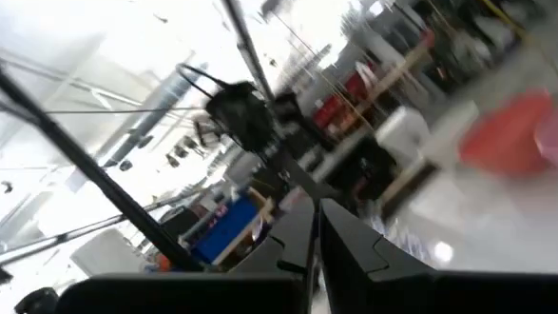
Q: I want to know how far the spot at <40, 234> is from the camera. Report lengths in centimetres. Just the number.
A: 309.6
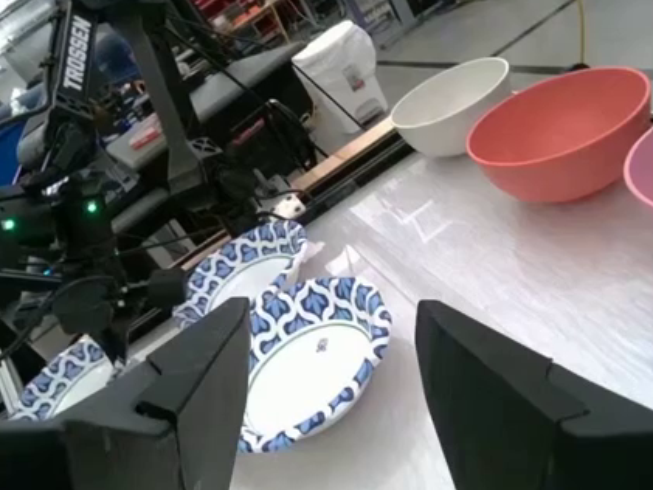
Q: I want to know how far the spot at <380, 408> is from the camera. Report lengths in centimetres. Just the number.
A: 39.0
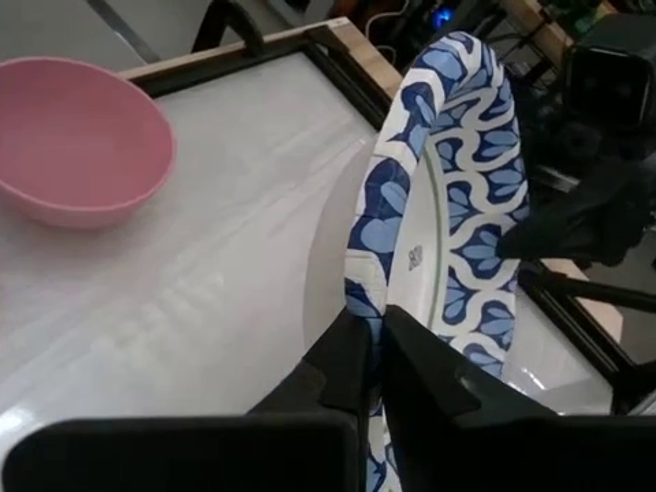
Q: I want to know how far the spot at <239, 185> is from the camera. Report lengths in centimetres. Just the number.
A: 51.6
